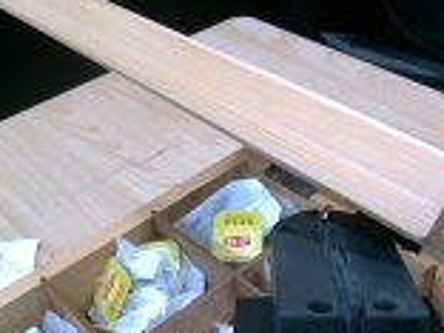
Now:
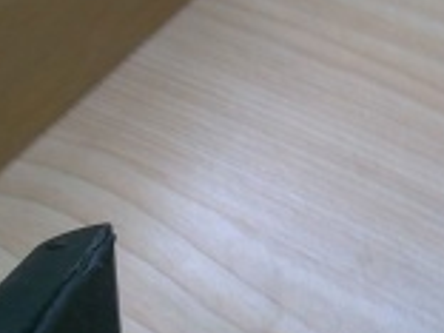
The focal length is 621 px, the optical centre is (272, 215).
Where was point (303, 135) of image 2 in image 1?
out of view
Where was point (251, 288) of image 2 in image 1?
out of view
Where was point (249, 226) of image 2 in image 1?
out of view
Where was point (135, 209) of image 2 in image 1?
out of view
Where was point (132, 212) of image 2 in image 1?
out of view
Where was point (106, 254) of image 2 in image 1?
on the gripper
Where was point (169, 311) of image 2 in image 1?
out of view
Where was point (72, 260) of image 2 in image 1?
on the gripper
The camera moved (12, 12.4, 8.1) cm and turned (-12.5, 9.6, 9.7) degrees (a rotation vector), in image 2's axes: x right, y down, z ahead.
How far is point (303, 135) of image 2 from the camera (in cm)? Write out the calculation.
Same point in image 1: out of view, so can't triangulate
Depth ≈ 20.7 cm
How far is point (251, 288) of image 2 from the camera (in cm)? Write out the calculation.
Same point in image 1: out of view, so can't triangulate
Depth ≈ 17.5 cm
